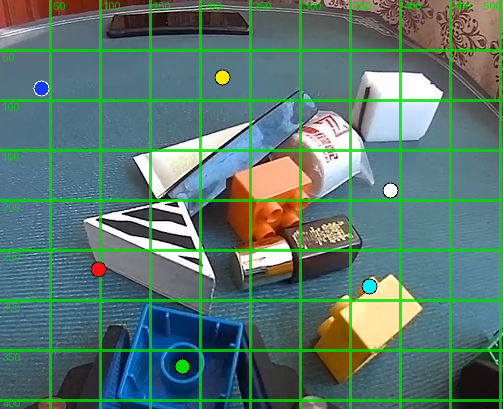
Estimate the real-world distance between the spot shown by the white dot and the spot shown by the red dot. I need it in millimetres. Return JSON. {"estimate_mm": 173}
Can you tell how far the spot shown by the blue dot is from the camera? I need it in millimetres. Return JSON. {"estimate_mm": 269}
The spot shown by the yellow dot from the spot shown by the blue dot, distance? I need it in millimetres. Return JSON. {"estimate_mm": 157}
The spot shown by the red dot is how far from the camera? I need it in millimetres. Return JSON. {"estimate_mm": 151}
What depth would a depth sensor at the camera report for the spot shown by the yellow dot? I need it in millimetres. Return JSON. {"estimate_mm": 300}
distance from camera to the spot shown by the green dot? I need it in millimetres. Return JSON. {"estimate_mm": 102}
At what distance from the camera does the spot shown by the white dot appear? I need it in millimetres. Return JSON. {"estimate_mm": 219}
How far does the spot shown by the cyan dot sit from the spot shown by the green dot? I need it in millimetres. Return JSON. {"estimate_mm": 75}
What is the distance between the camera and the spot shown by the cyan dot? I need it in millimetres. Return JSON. {"estimate_mm": 132}
